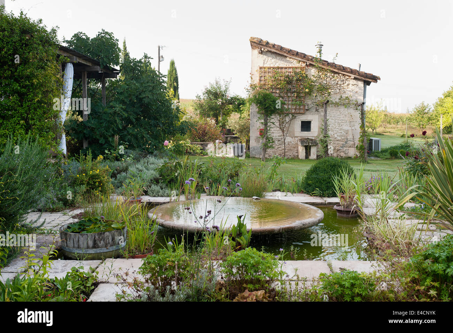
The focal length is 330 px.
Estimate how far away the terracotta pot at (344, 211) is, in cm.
508.2
